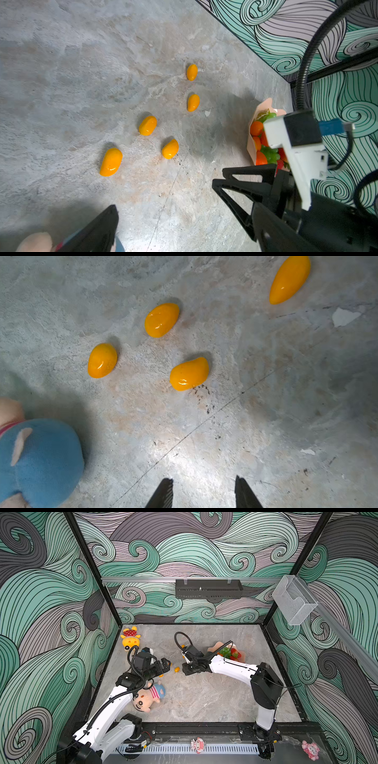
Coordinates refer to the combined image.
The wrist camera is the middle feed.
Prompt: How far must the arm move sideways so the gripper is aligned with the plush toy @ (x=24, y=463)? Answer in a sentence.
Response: My estimate is 151 mm to the left.

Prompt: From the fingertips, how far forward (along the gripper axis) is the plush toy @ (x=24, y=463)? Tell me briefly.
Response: Looks like 45 mm.

